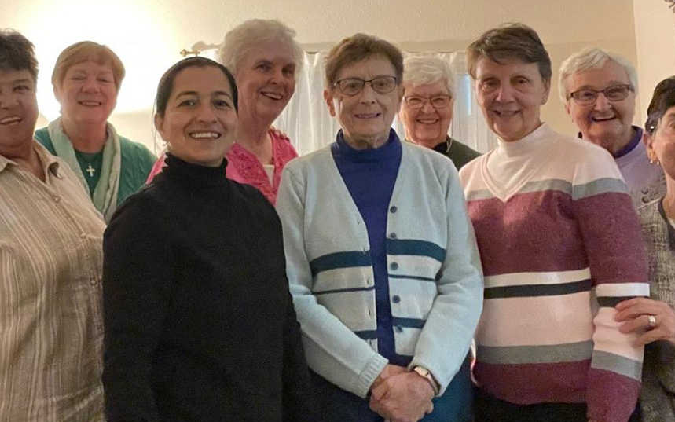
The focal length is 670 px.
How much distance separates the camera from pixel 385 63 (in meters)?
1.52

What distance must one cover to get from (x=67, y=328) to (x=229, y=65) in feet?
2.66

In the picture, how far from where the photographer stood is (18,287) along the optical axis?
1357mm

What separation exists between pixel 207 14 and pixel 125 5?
0.42m

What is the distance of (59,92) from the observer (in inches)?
84.3

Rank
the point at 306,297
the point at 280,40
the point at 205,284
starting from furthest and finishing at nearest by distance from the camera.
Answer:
the point at 280,40
the point at 306,297
the point at 205,284

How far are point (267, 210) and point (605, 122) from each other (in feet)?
4.11

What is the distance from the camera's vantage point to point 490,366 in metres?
1.53

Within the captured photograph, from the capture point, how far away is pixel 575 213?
1.49m

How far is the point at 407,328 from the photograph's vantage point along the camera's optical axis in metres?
1.41

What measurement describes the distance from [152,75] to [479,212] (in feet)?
8.09

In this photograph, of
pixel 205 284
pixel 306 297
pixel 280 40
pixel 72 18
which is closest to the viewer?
pixel 205 284

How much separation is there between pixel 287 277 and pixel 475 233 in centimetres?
47

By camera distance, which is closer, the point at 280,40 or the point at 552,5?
the point at 280,40

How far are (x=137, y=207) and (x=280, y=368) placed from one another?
41 cm

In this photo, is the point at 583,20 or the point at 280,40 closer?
the point at 280,40

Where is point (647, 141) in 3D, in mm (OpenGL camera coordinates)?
(778, 176, -1675)

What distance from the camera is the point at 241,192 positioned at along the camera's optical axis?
1.38 metres

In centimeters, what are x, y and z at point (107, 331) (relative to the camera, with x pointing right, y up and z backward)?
(-39, -20, -114)

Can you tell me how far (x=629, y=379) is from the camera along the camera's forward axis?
1.38 metres

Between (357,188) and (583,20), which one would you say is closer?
(357,188)

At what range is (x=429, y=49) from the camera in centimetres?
364

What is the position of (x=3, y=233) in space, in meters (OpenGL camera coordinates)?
(-0.67, -0.04, -1.37)
